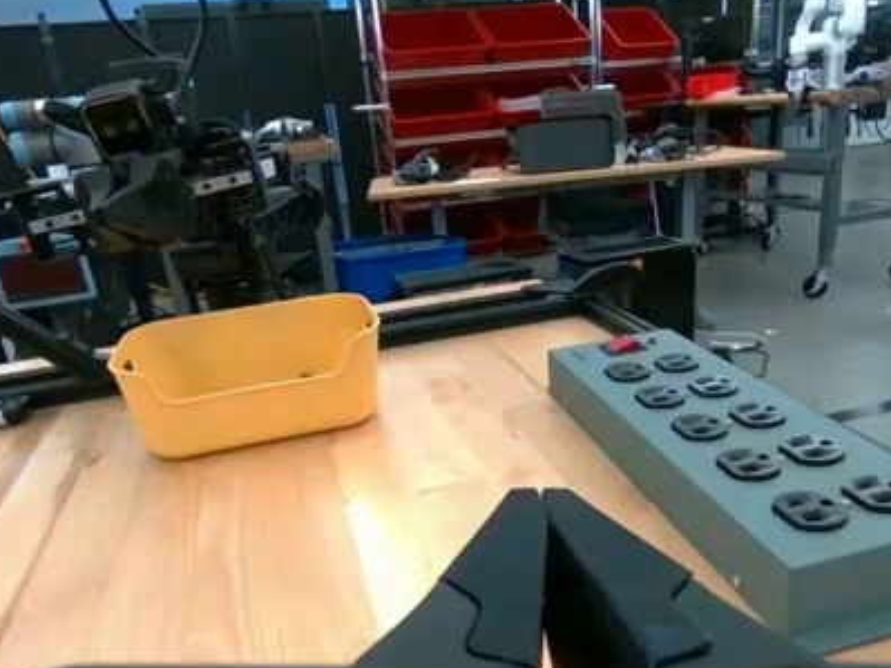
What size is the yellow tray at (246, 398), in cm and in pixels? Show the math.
Physical span ≈ 18.2 cm
Edges: (125, 398), (377, 349)
Span in pixels = √((377 − 125)² + (398 − 349)²) = 257 px
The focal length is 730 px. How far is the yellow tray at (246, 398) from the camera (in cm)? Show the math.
Depth = focal length × physical span ÷ span in pixels = 730 × 18.2 ÷ 257 = 51.7 cm
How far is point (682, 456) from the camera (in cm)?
40.1
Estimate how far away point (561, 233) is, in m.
3.18
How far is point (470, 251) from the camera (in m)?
3.14
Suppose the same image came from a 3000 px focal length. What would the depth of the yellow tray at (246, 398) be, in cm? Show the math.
Depth = focal length × physical span ÷ span in pixels = 3000 × 18.2 ÷ 257 = 212.5 cm
